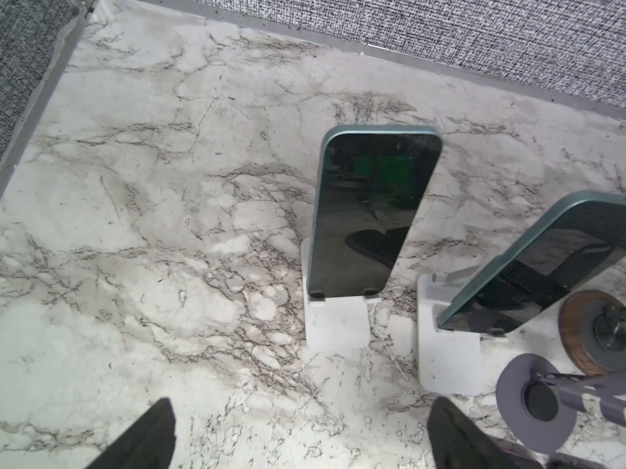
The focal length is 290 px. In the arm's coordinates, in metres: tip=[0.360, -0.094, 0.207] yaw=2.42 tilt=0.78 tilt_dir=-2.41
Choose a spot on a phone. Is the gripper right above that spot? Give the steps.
Phone: pixel (373, 215)
Going straight down, the gripper lands at: (273, 366)
Error right in the image ≈ 0.060 m
Error up in the image ≈ 0.097 m
Image right, in the arm's axes = (cos(yaw), sin(yaw)) = (cos(2.42), sin(2.42)) = (-0.751, 0.661)
Image up, in the arm's axes = (-sin(yaw), cos(yaw)) = (-0.661, -0.751)
Move = error right · image right + error up · image up = 0.060 · (-0.751, 0.661) + 0.097 · (-0.661, -0.751) = (-0.109, -0.033) m
New position = tip + move = (0.360, -0.094) + (-0.109, -0.033) = (0.251, -0.127) m
Distance to move = √((-0.109)² + (-0.033)²) = 0.114 m
Lined up (within 0.02 m)? 0.114 ≥ 0.02, so no
